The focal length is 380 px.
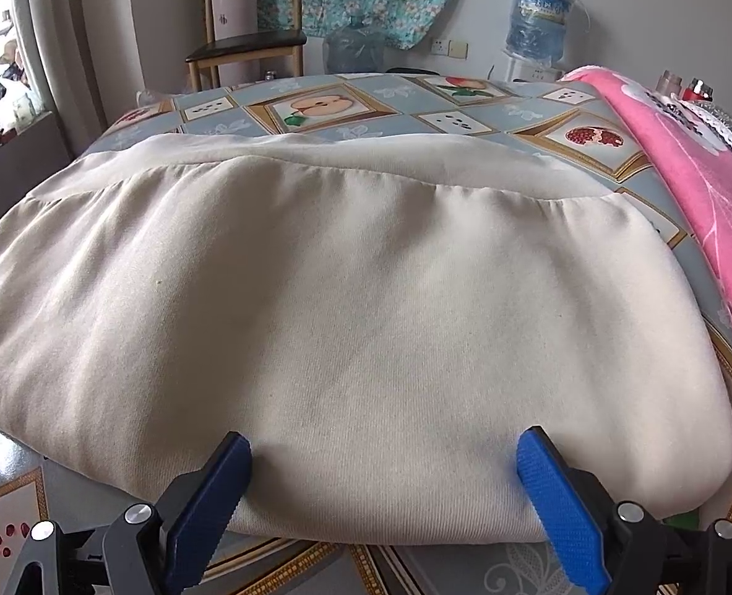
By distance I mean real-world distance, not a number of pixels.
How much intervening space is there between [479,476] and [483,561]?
0.04 m

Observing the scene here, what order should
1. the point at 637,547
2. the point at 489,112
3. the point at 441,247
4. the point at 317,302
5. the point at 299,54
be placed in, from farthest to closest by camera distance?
the point at 299,54 > the point at 489,112 > the point at 441,247 > the point at 317,302 > the point at 637,547

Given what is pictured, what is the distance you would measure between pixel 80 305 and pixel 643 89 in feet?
2.64

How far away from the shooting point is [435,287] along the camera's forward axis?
0.15m

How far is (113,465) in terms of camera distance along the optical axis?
0.322 feet

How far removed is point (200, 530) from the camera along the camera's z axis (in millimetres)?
69

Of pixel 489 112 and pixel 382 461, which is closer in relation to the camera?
pixel 382 461

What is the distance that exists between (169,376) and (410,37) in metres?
1.83

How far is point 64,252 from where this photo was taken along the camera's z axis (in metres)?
0.17

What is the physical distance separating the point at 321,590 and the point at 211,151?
0.761 feet

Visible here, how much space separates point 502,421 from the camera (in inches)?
4.39

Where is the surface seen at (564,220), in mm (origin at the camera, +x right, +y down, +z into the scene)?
(112, -46, 193)

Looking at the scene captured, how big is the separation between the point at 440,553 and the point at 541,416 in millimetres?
59

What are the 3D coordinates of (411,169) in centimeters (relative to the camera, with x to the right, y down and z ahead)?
(2.5, -7.3, 20.7)

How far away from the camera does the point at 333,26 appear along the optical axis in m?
1.45

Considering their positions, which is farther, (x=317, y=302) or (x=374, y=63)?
(x=374, y=63)

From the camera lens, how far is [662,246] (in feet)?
0.53

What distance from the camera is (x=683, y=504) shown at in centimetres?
8.5

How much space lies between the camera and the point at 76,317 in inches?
5.31

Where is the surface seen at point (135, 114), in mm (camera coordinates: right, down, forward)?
(-342, -280, 442)

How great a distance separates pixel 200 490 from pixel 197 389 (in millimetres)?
47

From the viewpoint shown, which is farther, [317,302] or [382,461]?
[317,302]

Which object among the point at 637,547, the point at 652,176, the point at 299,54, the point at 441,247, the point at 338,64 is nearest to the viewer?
the point at 637,547
